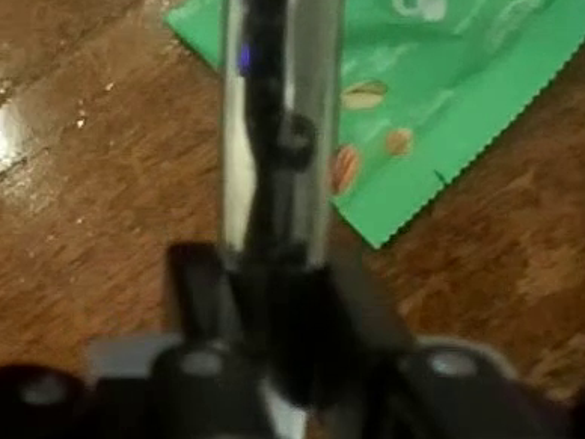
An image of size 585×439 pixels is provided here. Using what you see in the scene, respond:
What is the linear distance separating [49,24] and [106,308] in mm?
90

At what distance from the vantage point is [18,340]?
33.6 centimetres

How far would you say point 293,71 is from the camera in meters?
0.15

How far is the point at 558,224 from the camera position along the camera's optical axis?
334 millimetres

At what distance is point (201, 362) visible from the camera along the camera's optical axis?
12.8 cm

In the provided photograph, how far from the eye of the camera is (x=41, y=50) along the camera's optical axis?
33.6 cm

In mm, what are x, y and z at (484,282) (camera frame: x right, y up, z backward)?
(53, -18, -334)

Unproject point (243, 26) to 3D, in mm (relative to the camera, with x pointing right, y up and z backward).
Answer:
(-7, 26, -150)

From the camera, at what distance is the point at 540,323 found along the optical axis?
333 mm

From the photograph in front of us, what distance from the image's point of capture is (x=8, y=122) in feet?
1.10

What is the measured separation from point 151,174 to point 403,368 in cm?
21.3

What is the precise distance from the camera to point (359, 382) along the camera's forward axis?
0.14 m

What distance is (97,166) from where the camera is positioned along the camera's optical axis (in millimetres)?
336

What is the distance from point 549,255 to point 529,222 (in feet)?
0.04

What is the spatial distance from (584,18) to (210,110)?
104mm

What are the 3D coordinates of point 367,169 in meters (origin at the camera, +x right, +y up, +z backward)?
(0.020, 0.014, -0.329)

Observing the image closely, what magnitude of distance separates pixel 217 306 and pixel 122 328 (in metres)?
0.19
